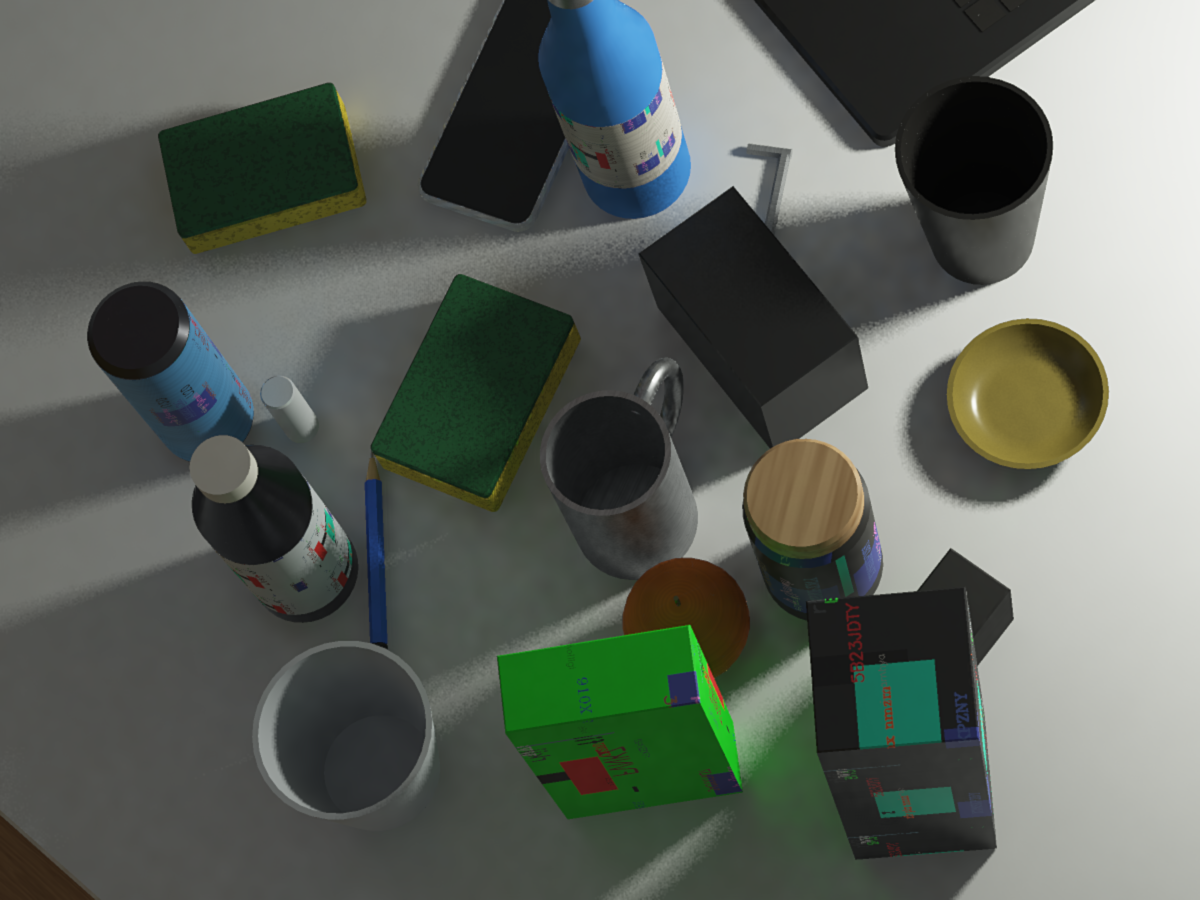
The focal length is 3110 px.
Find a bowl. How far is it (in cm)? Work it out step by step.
Position in the image: (1028, 393)
Opposite edges: (947, 393), (1108, 393)
Span in pixels = 1108 − 947 = 161 px
Physical span ≈ 8.2 cm
Distance from the camera = focal length × physical span ÷ span in pixels = 3110 × 8.2 ÷ 161 = 158.4 cm
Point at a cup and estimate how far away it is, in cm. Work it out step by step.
Position in the image: (348, 737)
Opposite edges: (257, 709), (438, 754)
Span in pixels = √((438 − 257)² + (754 − 709)²) = 187 px
Physical span ≈ 9.2 cm
Distance from the camera = focal length × physical span ÷ span in pixels = 3110 × 9.2 ÷ 187 = 153.0 cm
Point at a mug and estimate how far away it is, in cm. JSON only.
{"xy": [618, 469], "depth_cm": 163.2}
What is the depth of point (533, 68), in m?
1.71
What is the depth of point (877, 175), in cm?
167.0
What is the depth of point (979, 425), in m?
1.61
